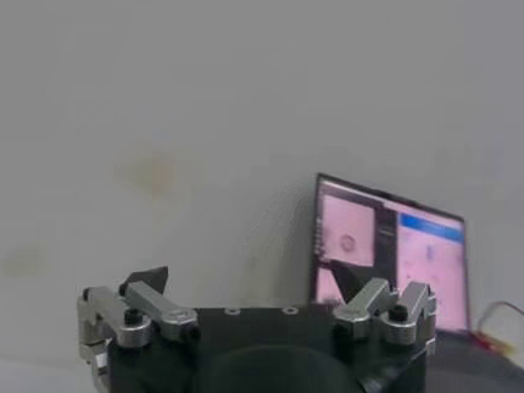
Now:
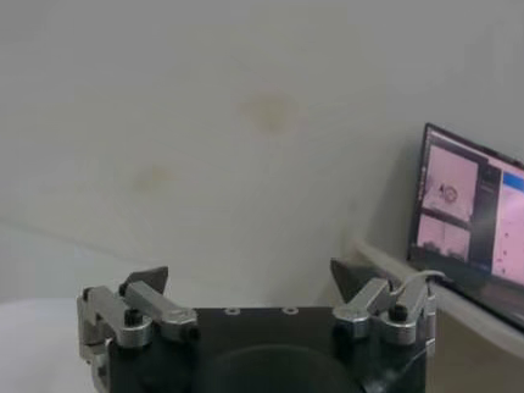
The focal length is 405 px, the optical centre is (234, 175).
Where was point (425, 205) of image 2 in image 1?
[323, 258]
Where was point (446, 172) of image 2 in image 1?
[342, 221]
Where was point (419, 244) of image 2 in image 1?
[319, 301]
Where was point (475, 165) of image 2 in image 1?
[371, 210]
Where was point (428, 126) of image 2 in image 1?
[320, 176]
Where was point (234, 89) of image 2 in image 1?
[111, 157]
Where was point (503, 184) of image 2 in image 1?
[401, 226]
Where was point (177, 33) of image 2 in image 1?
[40, 104]
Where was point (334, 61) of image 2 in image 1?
[217, 119]
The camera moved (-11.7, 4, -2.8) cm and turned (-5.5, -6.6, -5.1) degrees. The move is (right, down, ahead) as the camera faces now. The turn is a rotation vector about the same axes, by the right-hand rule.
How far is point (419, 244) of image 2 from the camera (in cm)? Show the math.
Match in image 1: (319, 301)
Lens distortion: small
Corrected for the turn = (319, 301) rotated by (5.5, 6.6, 5.1) degrees = (356, 272)
Disparity in x = 356 - 419 = -63 px
Pixels from centre = 356 - 234 = 122 px
Depth = (focal length * move right - pixels from centre * move ahead) / disparity = (405 * (-11.7) - 122 * (-2.8)) / (-63) = (-4738.5 - (-341.6)) / (-63) = -4396.9 / (-63) = 69.8 cm
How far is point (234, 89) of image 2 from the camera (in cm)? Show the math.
Match in image 1: (111, 157)
Lens distortion: small
Corrected for the turn = (111, 157) rotated by (5.5, 6.6, 5.1) degrees = (163, 110)
Disparity in x = 163 - 234 = -71 px
Pixels from centre = 163 - 234 = -71 px
Depth = (focal length * move right - pixels from centre * move ahead) / disparity = (405 * (-11.7) - (-71) * (-2.8)) / (-71) = (-4738.5 - 198.8) / (-71) = -4937.3 / (-71) = 69.5 cm
